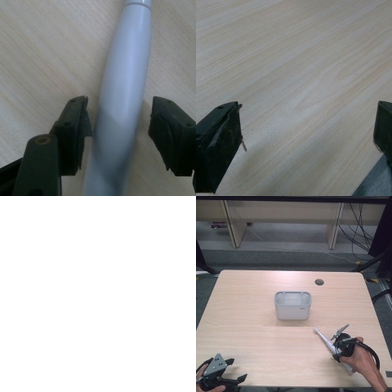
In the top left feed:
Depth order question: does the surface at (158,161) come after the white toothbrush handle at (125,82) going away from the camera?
Yes
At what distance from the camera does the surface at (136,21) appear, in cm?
Depth: 10.2 centimeters.
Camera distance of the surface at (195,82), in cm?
12.4 centimeters.
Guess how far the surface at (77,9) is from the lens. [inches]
4.7 inches or so.
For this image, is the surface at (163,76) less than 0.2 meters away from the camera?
Yes
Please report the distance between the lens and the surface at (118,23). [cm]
Estimated at 10.9 centimeters.
